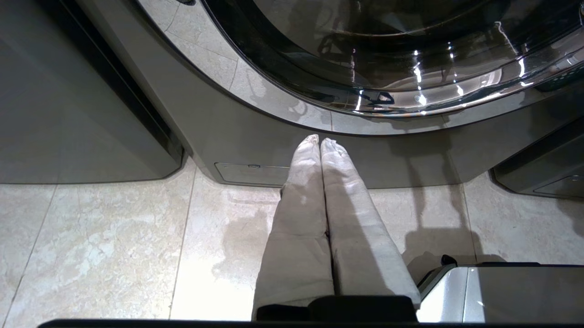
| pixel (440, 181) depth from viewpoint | 67.8 centimetres. |
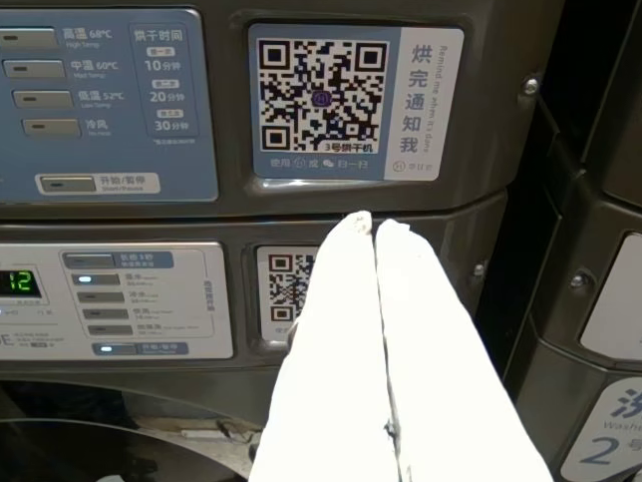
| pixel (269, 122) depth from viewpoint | 33.1 centimetres. |
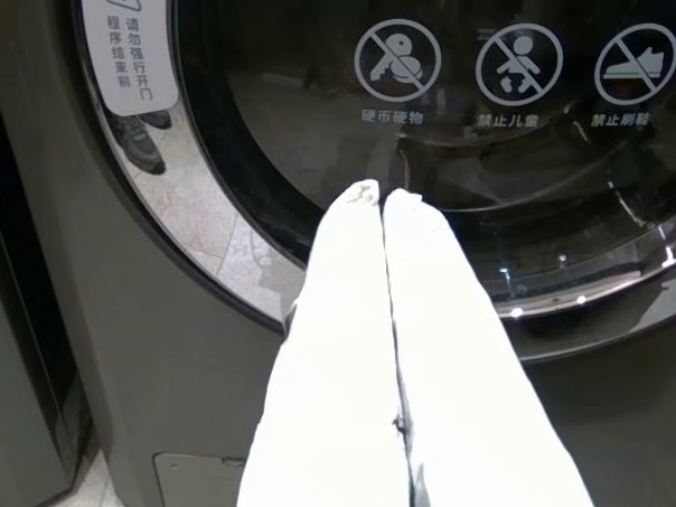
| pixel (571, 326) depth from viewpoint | 57.8 centimetres. |
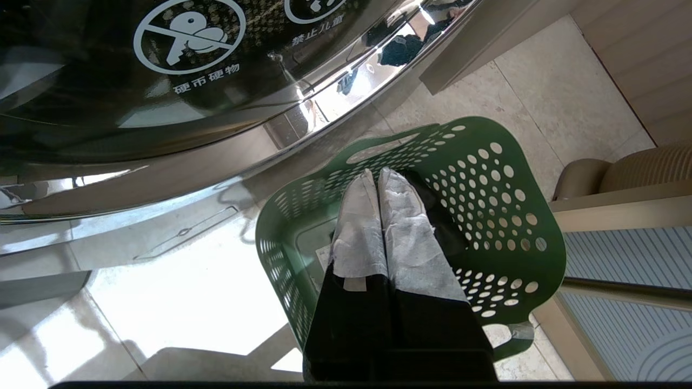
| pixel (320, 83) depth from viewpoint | 29.6 centimetres. |
